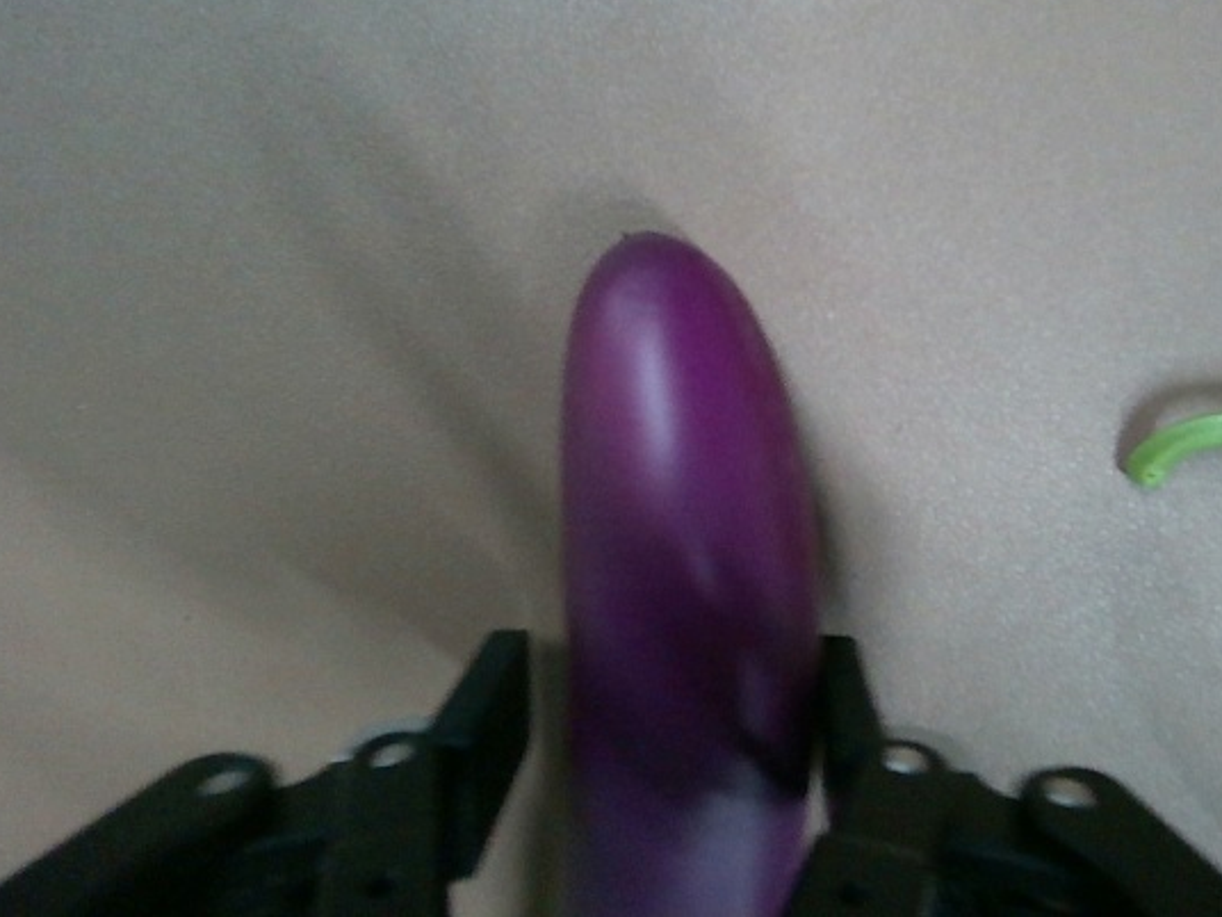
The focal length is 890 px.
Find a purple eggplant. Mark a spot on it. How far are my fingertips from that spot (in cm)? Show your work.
Where the fingertips would meet: pixel (669, 713), depth ≈ 16.4 cm
Purple eggplant: pixel (685, 484), depth ≈ 13.0 cm
Forward = object depth − fingertip depth = 13.0 − 16.4 = -3.4 cm
Right of the fingertips ≈ 0.4 cm
Down from the fingertips ≈ -4.7 cm
Straight-line distance = √(forward² + right² + down²) = √((-3.4)² + 0.4² + (-4.7)²) = 5.8 cm
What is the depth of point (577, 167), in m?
0.149
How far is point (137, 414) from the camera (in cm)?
15.8
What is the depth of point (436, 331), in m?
0.154
